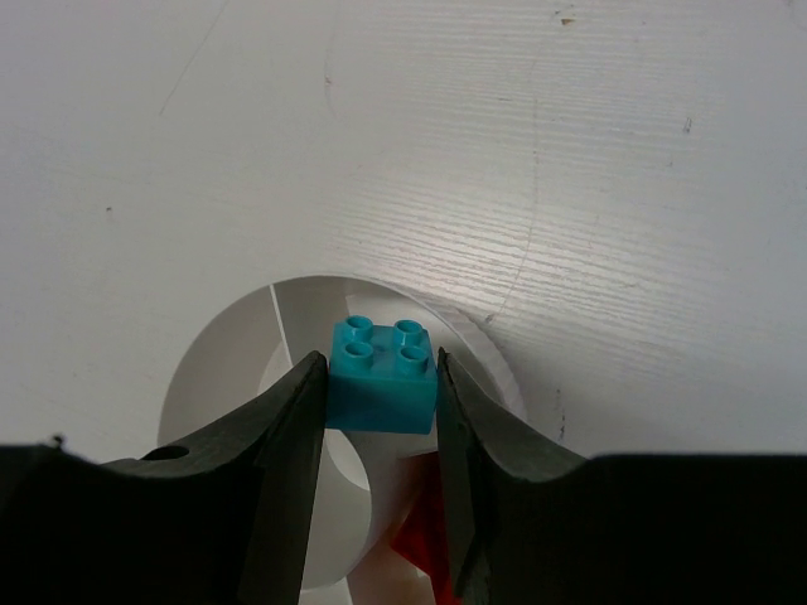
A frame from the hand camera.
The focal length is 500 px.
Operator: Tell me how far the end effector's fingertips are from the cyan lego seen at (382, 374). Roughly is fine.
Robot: That's about 1 centimeter.
